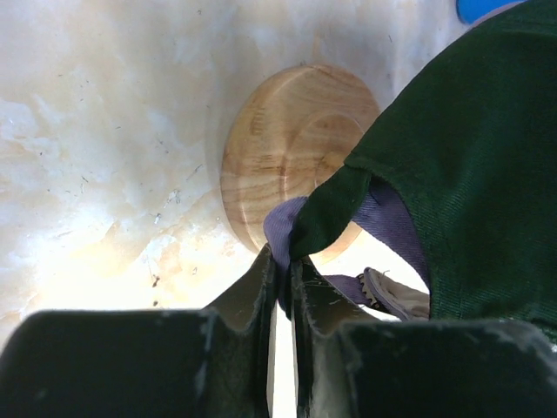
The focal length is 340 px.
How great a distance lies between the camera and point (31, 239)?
16.6cm

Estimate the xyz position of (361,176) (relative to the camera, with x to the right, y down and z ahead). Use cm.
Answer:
(3.0, -1.3, 12.8)

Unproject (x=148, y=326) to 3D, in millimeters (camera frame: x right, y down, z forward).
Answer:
(-13, 12, 34)

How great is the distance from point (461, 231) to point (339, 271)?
0.22 metres

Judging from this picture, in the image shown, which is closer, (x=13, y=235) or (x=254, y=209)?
(x=13, y=235)

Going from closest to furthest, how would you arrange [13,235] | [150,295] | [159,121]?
[13,235] < [159,121] < [150,295]

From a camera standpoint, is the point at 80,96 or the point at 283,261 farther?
the point at 80,96

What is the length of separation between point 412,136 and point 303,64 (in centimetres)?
14.4

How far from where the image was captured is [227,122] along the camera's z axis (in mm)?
216

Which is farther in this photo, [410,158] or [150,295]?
[150,295]

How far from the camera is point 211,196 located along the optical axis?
0.22m

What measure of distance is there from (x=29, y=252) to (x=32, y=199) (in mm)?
27

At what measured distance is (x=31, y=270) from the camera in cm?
16.9

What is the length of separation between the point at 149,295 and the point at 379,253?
9.71 inches

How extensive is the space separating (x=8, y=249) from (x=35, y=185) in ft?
0.11

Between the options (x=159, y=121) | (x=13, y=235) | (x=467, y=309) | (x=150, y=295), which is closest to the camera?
(x=467, y=309)

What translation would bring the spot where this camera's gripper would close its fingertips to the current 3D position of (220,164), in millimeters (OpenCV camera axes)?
(-41, -49, 71)

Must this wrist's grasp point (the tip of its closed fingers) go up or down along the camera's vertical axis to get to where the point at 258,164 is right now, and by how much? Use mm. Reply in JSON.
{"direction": "up", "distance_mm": 47}

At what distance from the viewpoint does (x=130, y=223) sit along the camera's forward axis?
7.64 inches

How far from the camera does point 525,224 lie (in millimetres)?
117

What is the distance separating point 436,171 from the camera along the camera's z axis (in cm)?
11.8

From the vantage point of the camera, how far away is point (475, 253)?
114mm

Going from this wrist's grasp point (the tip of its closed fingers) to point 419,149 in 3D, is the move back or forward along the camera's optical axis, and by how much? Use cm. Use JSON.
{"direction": "back", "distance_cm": 2.7}

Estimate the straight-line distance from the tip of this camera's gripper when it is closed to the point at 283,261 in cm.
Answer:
2.4

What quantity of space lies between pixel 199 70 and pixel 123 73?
0.141 feet

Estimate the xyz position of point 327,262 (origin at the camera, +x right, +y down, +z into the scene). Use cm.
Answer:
(3.9, 4.6, 29.4)

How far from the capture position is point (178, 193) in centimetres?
20.8
